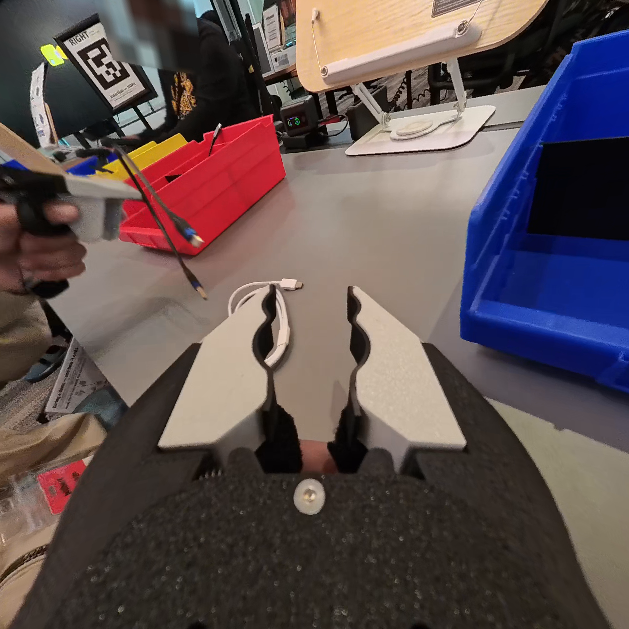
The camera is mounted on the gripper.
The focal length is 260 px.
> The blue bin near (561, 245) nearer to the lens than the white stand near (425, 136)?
Yes.
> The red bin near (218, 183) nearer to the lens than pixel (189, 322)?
No.
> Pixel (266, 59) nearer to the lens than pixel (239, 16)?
No.
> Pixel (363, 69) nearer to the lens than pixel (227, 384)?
No.
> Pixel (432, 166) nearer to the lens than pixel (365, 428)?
No.
